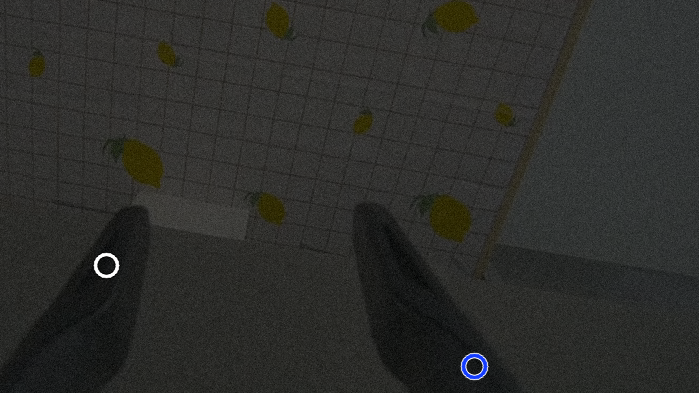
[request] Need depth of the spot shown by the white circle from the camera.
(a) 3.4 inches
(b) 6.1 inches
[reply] (a) 3.4 inches
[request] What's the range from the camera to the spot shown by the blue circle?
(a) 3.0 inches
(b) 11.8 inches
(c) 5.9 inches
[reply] (a) 3.0 inches
